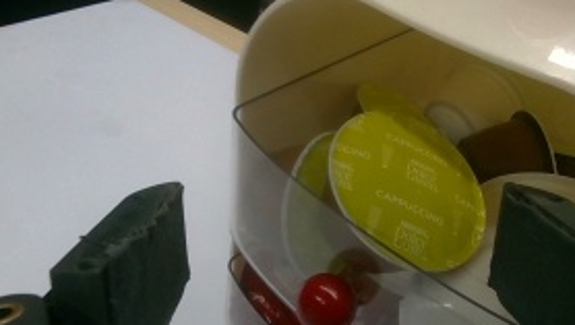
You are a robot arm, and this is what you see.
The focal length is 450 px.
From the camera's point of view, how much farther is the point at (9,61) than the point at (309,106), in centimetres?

28cm

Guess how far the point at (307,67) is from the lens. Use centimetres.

15cm

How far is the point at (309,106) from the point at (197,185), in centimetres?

20cm

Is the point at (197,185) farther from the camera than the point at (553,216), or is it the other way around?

the point at (197,185)

